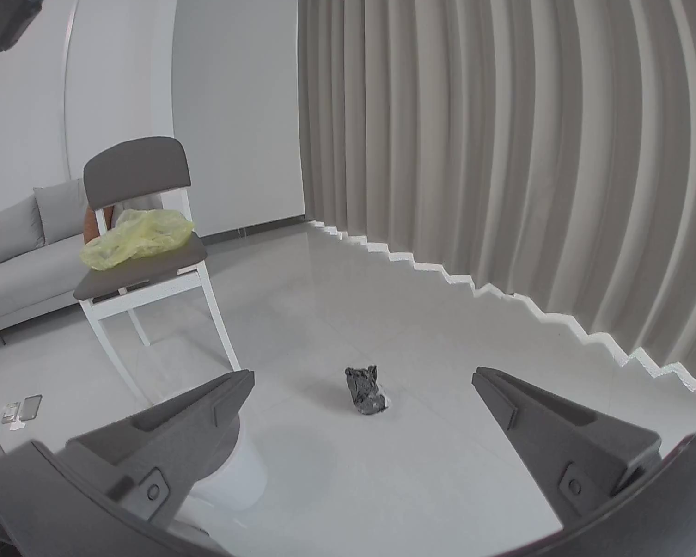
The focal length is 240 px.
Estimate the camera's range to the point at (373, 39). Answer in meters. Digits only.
1.099

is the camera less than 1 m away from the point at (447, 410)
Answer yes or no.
Yes

